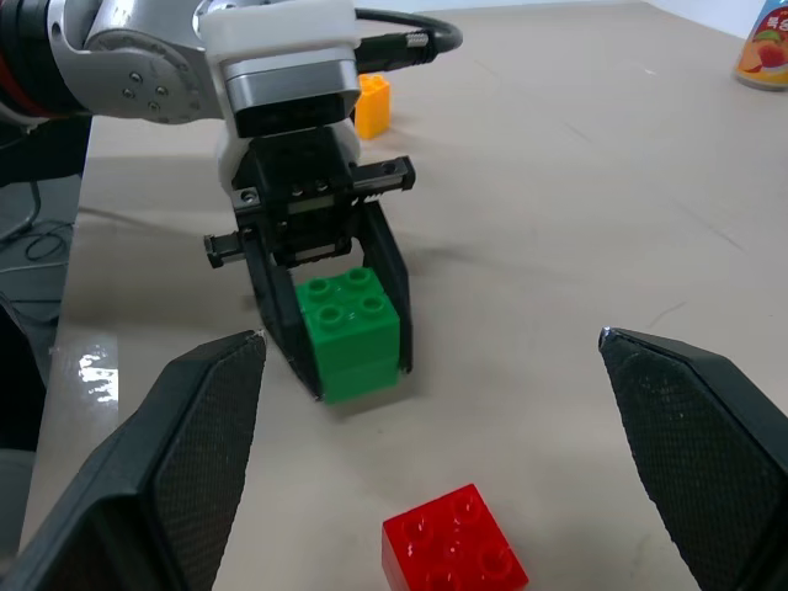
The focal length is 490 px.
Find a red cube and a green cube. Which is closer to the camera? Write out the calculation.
Red cube: pixel (447, 544), depth ≈ 13.0 cm
Green cube: pixel (349, 313), depth ≈ 17.7 cm
Comparison: 13.0 < 17.7
Closer to the camera: red cube
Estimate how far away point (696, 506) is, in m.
0.07
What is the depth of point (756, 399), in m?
0.07
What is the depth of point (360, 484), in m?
0.18
